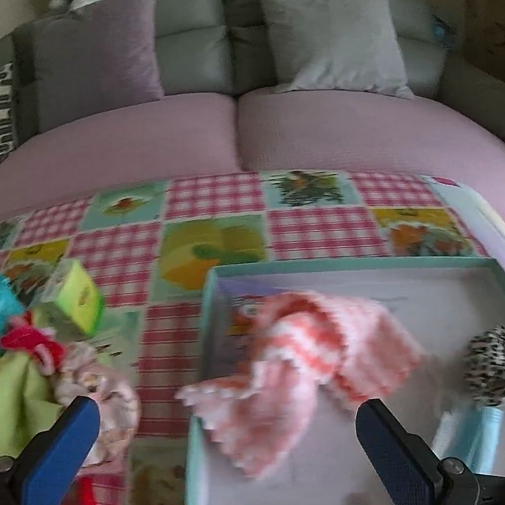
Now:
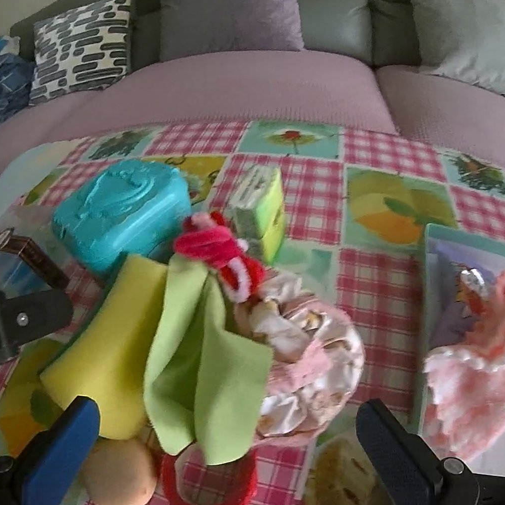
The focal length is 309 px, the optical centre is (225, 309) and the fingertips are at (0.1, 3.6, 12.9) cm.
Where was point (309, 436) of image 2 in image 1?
[114, 464]
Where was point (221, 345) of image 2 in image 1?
[30, 409]
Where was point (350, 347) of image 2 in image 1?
[122, 396]
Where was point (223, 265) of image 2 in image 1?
[32, 351]
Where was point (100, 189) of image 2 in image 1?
out of view
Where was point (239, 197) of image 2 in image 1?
[47, 292]
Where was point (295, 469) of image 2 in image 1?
[120, 490]
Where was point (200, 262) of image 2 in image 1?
[21, 351]
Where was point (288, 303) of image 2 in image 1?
[78, 370]
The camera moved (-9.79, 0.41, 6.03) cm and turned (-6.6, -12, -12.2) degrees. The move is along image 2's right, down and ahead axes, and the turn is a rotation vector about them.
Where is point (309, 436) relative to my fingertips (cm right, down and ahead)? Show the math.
Same point in image 1: (114, 464)
Lens distortion: too large to triangulate
Depth: about 14.4 cm
Right of the camera: about 4.3 cm
Down from the camera: about 6.5 cm
From the fingertips = (right, down, depth) - fingertips = (4.3, 6.5, 14.4) - (0.1, 3.6, 12.9) = (4.2, 2.9, 1.5) cm
Between the fingers? no
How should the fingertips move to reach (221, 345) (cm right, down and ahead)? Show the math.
Same point in image 1: (30, 409)
Lens distortion: too large to triangulate
Depth: about 13.2 cm
Right of the camera = (x - centre x) * depth / focal length = (221 - 225) * 13.2 / 309 = -0.2 cm
Down from the camera = (y - centre y) * depth / focal length = (345 - 309) * 13.2 / 309 = 1.5 cm
From the fingertips = (right, down, depth) - fingertips = (-0.2, 1.5, 13.2) - (0.1, 3.6, 12.9) = (-0.3, -2.1, 0.3) cm
Between the fingers? no
